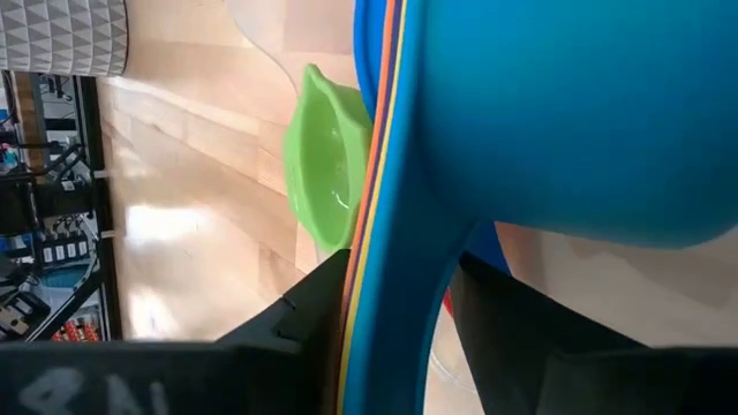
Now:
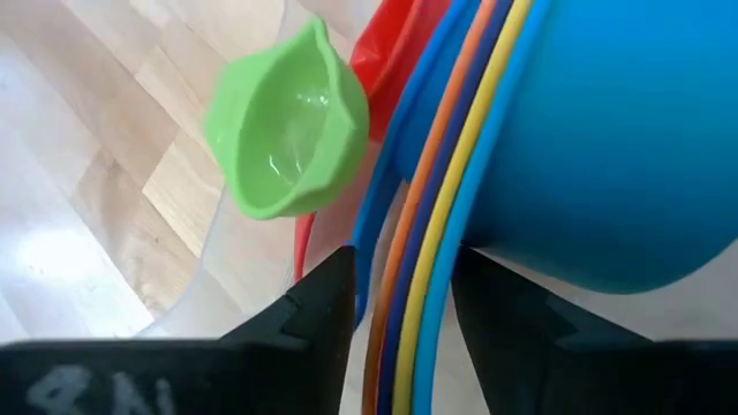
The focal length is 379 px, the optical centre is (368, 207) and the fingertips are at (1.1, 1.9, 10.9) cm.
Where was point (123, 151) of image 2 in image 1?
[272, 240]
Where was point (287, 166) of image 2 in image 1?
[346, 194]
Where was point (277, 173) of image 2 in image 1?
[344, 206]
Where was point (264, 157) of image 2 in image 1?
[330, 195]
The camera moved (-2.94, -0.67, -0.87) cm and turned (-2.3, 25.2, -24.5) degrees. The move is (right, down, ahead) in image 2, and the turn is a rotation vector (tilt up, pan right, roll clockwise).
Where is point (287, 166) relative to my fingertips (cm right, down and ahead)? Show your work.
In image 1: (346, 194)
Lens distortion: small
With the camera's turn undone = (346, 194) rotated by (2.3, -25.2, 24.5) degrees = (180, 129)
Shift in x = 180 - 287 = -107 px
Pixels from centre = 180 - 368 = -188 px
Depth = (focal length * move right - pixels from centre * move ahead) / shift = (379 * (-2.94) - (-188) * (-0.87)) / (-107) = (-1114.26 - 163.56) / (-107) = -1277.82 / (-107) = 11.9 cm
Right of the camera = (x - centre x) * depth / focal length = (287 - 368) * 11.9 / 379 = -2.5 cm
Down from the camera = (y - centre y) * depth / focal length = (166 - 207) * 11.9 / 379 = -1.3 cm
From the fingertips = (right, down, depth) - fingertips = (-2.5, -1.3, 11.9) - (1.1, 1.9, 10.9) = (-3.6, -3.2, 1.0) cm
Would closing now pinch that exact spot? no
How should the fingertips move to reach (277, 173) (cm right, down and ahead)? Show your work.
In image 1: (344, 206)
Lens distortion: small
With the camera's turn undone = (344, 206) rotated by (2.3, -25.2, 24.5) degrees = (172, 140)
Shift in x = 172 - 277 = -105 px
Pixels from centre = 172 - 368 = -196 px
Depth = (focal length * move right - pixels from centre * move ahead) / shift = (379 * (-2.94) - (-196) * (-0.87)) / (-105) = (-1114.26 - 170.52) / (-105) = -1284.78 / (-105) = 12.2 cm
Right of the camera = (x - centre x) * depth / focal length = (277 - 368) * 12.2 / 379 = -2.9 cm
Down from the camera = (y - centre y) * depth / focal length = (173 - 207) * 12.2 / 379 = -1.1 cm
From the fingertips = (right, down, depth) - fingertips = (-2.9, -1.1, 12.2) - (1.1, 1.9, 10.9) = (-4.0, -3.0, 1.3) cm
Would closing now pinch that exact spot? no
